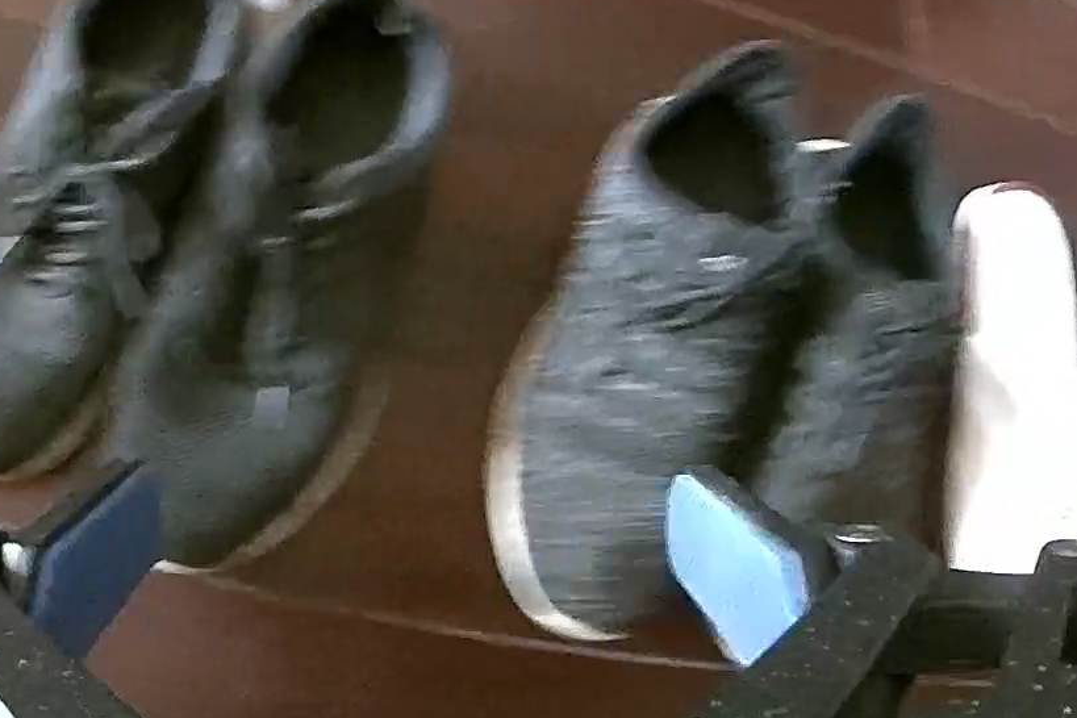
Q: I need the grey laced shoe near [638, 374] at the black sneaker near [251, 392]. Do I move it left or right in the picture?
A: left
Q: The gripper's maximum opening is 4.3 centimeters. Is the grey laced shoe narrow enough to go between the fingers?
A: no
